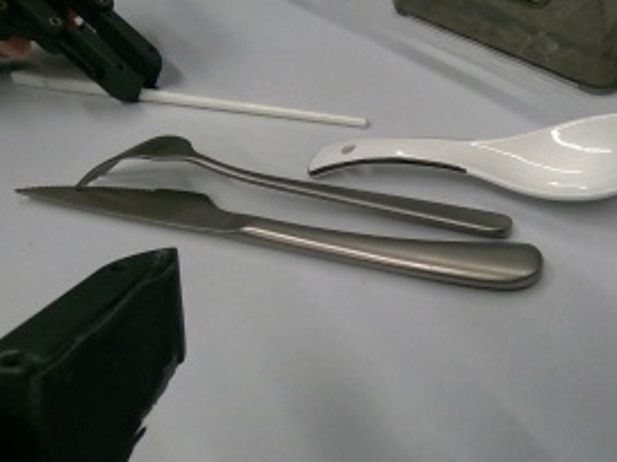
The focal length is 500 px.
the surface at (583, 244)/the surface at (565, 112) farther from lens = surface at (565, 112)
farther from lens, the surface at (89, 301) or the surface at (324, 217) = surface at (324, 217)
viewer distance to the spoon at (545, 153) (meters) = 0.173
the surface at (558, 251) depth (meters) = 0.156
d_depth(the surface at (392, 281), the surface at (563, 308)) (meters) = 0.023
